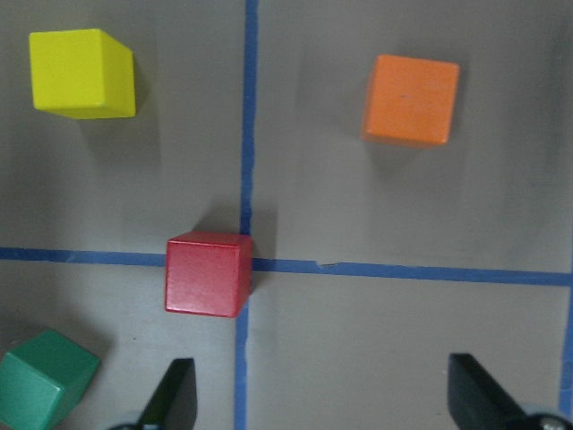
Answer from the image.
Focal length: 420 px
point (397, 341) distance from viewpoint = 31.6 centimeters
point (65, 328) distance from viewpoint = 33.4 centimeters
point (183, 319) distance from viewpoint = 32.7 centimeters
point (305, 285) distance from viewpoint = 31.8 centimeters
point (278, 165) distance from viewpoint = 31.1 centimeters
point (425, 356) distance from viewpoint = 31.6 centimeters
